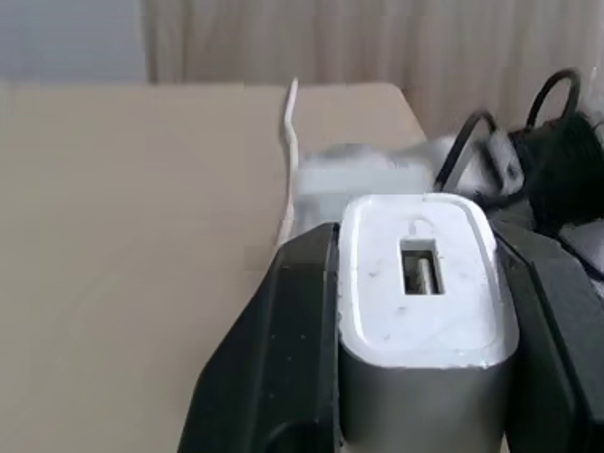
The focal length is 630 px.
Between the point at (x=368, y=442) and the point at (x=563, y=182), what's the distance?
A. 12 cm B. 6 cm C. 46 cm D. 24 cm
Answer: D. 24 cm
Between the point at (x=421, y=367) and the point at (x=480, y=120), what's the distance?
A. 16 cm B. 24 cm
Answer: B. 24 cm
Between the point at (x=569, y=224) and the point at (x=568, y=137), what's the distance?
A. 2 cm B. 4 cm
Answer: B. 4 cm
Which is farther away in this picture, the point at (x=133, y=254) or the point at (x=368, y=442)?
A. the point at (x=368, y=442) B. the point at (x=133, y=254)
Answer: B. the point at (x=133, y=254)
